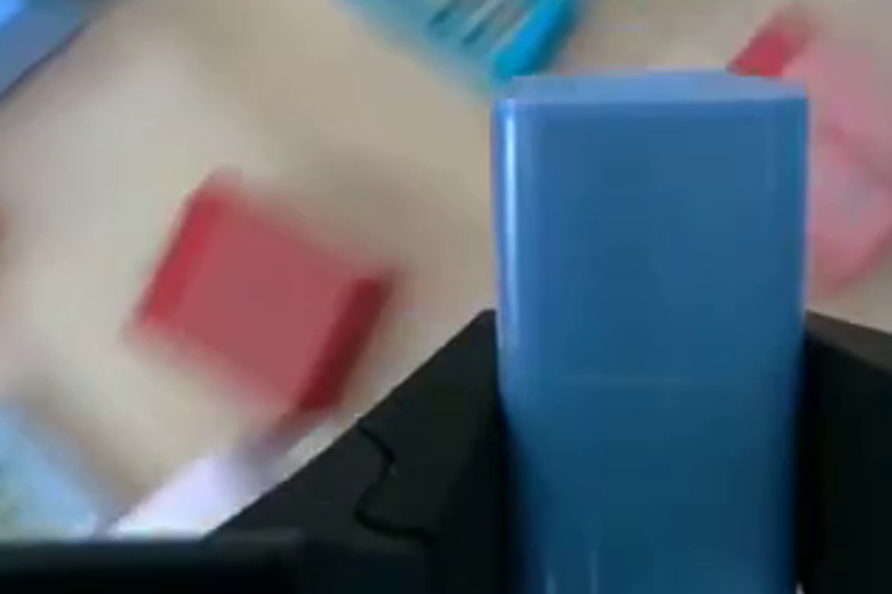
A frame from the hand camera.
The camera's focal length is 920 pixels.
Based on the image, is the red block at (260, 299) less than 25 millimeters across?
No
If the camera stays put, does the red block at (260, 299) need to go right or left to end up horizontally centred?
right
